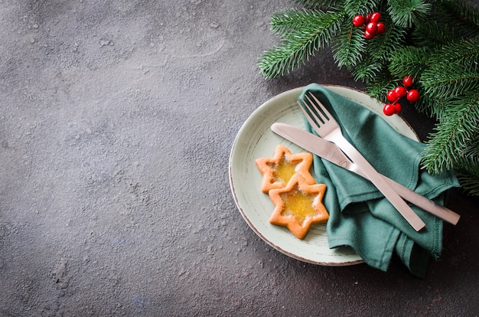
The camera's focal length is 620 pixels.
bigger (the folded napkin at (367, 202) or the star cookie with yellow glaze at (298, 206)): The folded napkin
the stainless steel knife at (352, 167) end-to-end length: 22.8 cm
the stainless steel fork at (354, 155) len: 19.4 cm
the ceramic plate at (252, 178) real width: 21.1 cm
